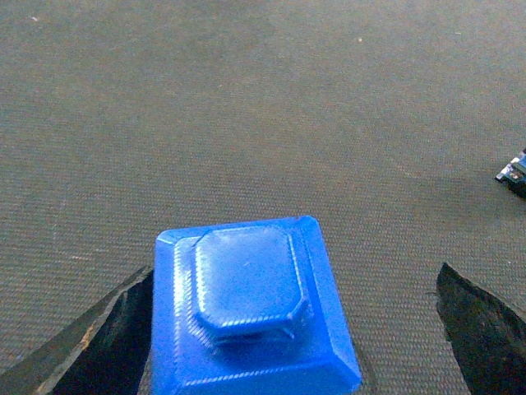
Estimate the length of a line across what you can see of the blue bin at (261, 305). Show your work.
True span ≈ 4.2 cm
Edges: (154, 305), (340, 305)
Span in pixels = 340 - 154 = 186 px
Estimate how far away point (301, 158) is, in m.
0.20
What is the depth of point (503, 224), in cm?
18.3
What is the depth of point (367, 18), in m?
0.33
